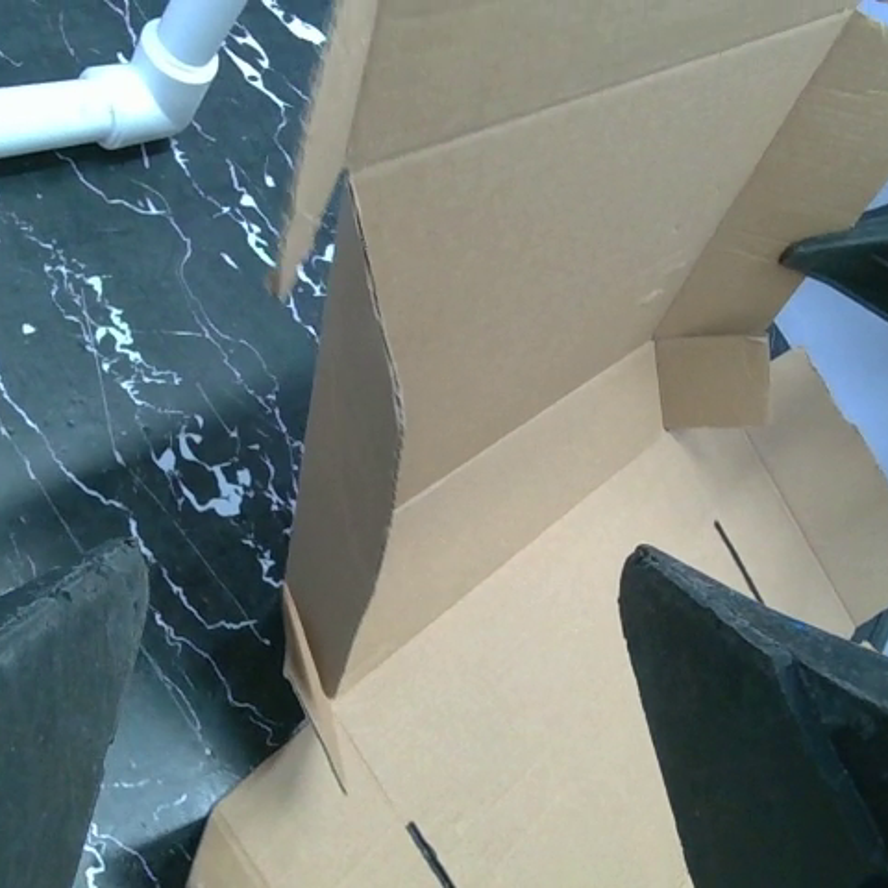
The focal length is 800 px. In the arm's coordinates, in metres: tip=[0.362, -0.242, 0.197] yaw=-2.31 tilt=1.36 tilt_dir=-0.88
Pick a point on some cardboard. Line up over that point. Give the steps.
Cardboard: pixel (598, 148)
Going straight down, the gripper lands at: (100, 679)
Gap right in the picture ≈ 0.068 m
Gap up in the picture ≈ 0.131 m
Picture right, in the arm's axes = (cos(yaw), sin(yaw)) = (cos(-2.31), sin(-2.31)) = (-0.674, -0.739)
Picture up, in the arm's axes = (-sin(yaw), cos(yaw)) = (0.739, -0.674)
Move = gap right * picture right + gap up * picture up = 0.068 * (-0.674, -0.739) + 0.131 * (0.739, -0.674) = (0.051, -0.139) m
New position = tip + move = (0.362, -0.242) + (0.051, -0.139) = (0.413, -0.381) m
Distance to move = sqrt(0.051^2 + (-0.139)^2) = 0.148 m
Lined up before the move (within 0.02 m)? 0.148 >= 0.02, so no
